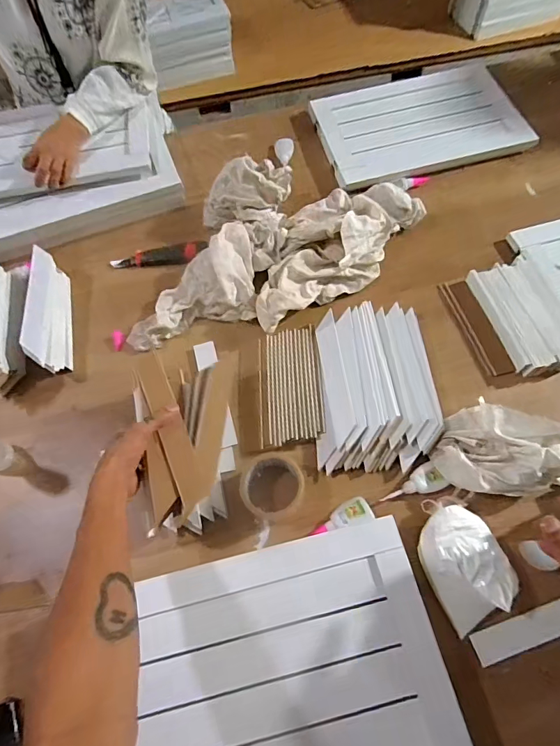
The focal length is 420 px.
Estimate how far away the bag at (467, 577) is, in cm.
55.2
